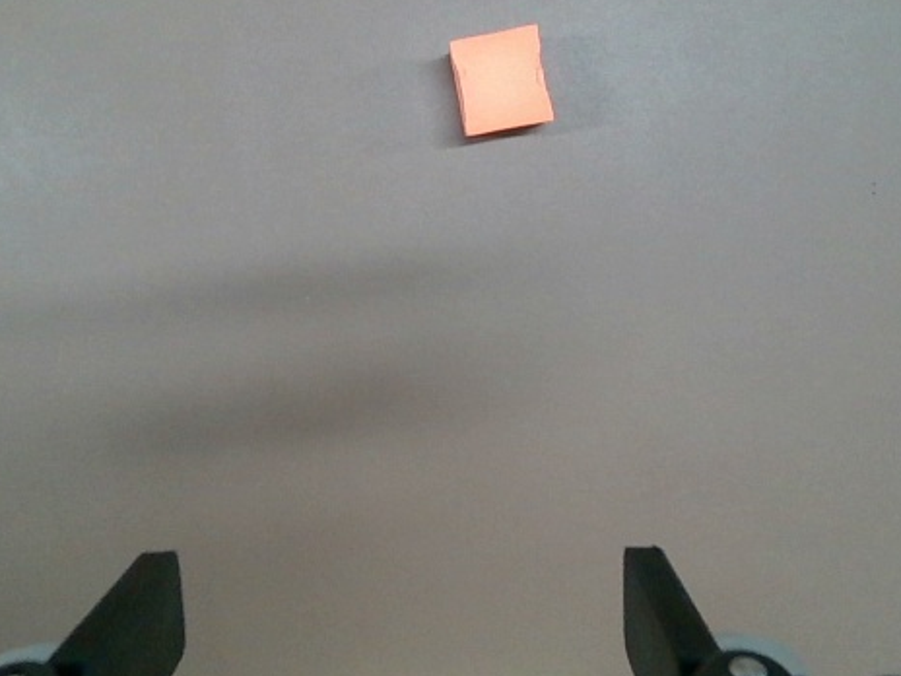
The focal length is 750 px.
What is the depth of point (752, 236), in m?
0.568
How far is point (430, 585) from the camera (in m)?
0.624
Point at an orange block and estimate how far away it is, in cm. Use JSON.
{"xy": [498, 68], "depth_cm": 50.5}
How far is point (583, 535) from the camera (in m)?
0.614
